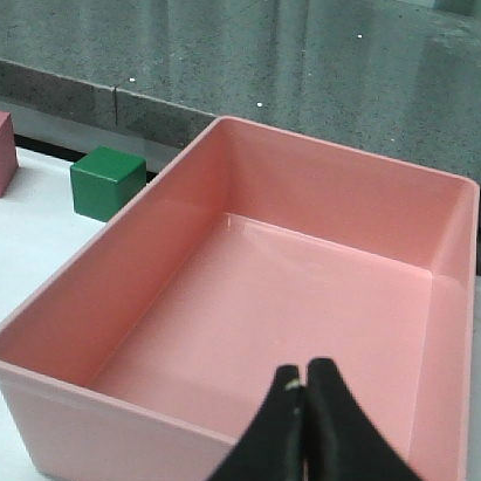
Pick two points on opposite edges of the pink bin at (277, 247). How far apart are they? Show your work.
True size ≈ 25.3 cm
Opposite edges: (20, 306), (471, 328)
Size in the image = sqrt((471 - 20)^2 + (328 - 306)^2) = 452 px
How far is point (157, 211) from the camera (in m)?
0.423
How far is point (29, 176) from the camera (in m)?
0.578
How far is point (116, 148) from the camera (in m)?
0.584
